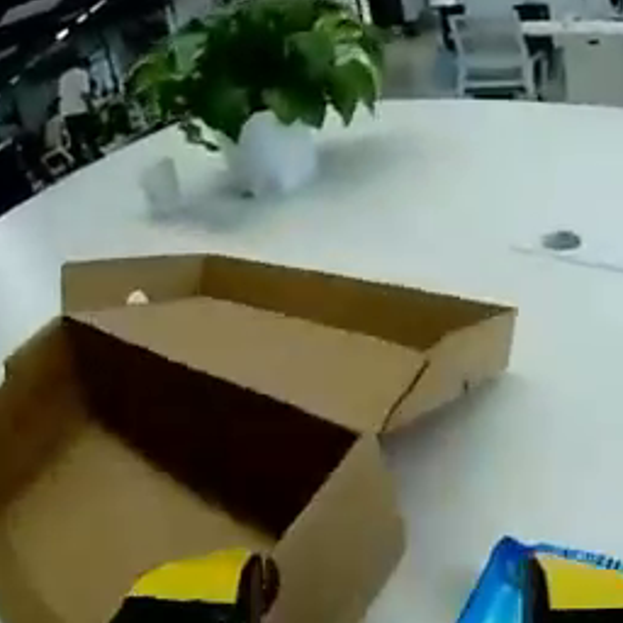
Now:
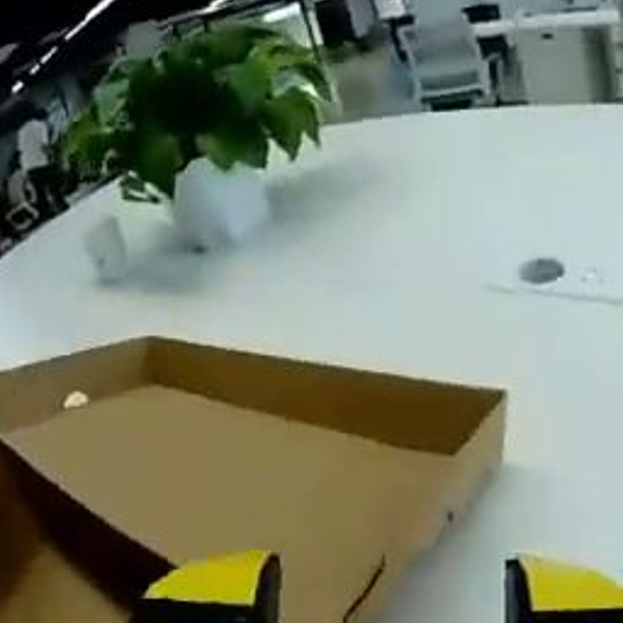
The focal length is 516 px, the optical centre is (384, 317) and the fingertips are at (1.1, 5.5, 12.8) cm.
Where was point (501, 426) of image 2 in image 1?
[509, 337]
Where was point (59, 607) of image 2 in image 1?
[94, 476]
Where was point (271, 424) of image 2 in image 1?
[316, 331]
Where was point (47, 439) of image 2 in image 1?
[113, 326]
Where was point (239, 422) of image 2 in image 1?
[288, 328]
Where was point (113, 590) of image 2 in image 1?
[154, 458]
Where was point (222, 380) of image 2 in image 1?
[272, 293]
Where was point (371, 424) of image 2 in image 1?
[399, 329]
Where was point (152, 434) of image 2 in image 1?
[211, 329]
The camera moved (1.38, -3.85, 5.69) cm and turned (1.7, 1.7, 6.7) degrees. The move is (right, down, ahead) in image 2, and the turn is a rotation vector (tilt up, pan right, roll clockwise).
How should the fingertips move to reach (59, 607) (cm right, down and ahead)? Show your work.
In image 1: (94, 476)
Lens distortion: too large to triangulate
Depth by eye ≈ 23.5 cm
Right of the camera ≈ -20.1 cm
Down from the camera ≈ 17.9 cm
From the fingertips = (right, down, depth) − fingertips = (-20.1, 17.9, 23.5) − (1.1, 5.5, 12.8) = (-21.2, 12.4, 10.7) cm
Is that point where the fingertips would close? no
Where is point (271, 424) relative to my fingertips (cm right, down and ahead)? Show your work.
In image 1: (316, 331)
Lens distortion: small
Corrected for the turn = (316, 331) rotated by (-1.7, -1.7, -6.7) degrees = (303, 355)
Parallax in y = 355 − 424 = -69 px
Pixels from centre = 355 − 317 = 38 px
Depth = (focal length × move down − pixels from centre × move ahead) / parallax = (516 × (-3.85) − 38 × 5.69) / (-69) = (-1986.6 − 216.22) / (-69) = -2202.82 / (-69) = 31.9 cm
Right of the camera ≈ -7.2 cm
Down from the camera ≈ 6.9 cm
From the fingertips = (right, down, depth) − fingertips = (-7.2, 6.9, 31.9) − (1.1, 5.5, 12.8) = (-8.3, 1.4, 19.1) cm
Is that point where the fingertips would close? no
